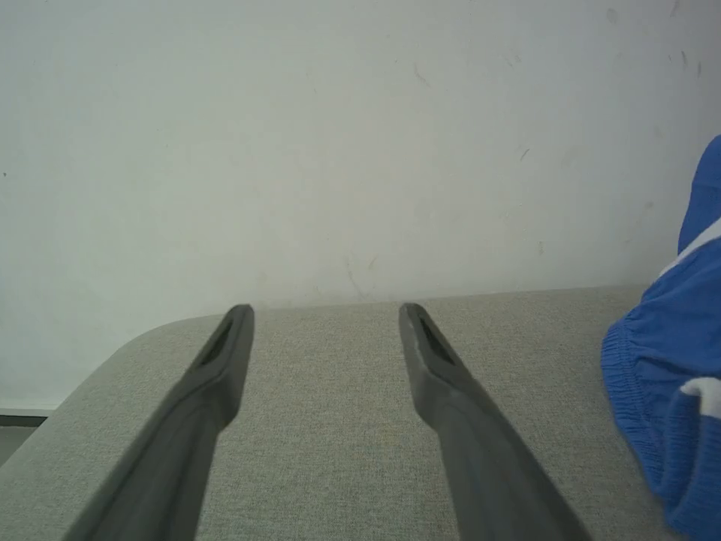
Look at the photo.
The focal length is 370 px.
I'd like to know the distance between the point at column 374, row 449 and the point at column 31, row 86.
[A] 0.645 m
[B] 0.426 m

[A]

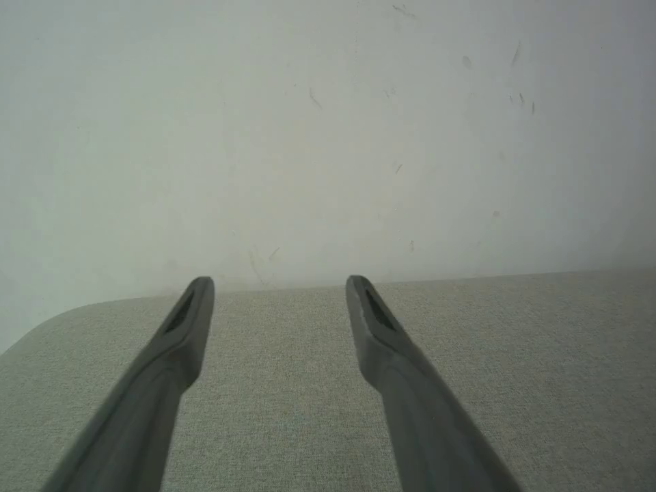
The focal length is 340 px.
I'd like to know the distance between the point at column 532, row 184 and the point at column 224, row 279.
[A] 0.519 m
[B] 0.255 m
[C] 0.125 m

[A]

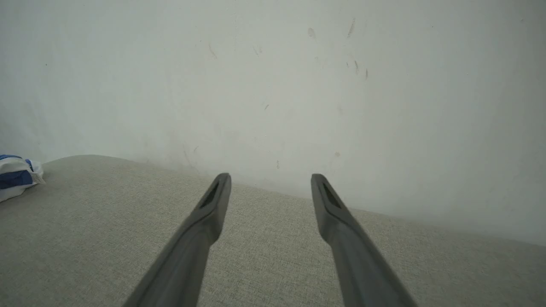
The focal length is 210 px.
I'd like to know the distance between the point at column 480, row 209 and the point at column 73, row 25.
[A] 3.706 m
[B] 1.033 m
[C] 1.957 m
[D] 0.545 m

[B]

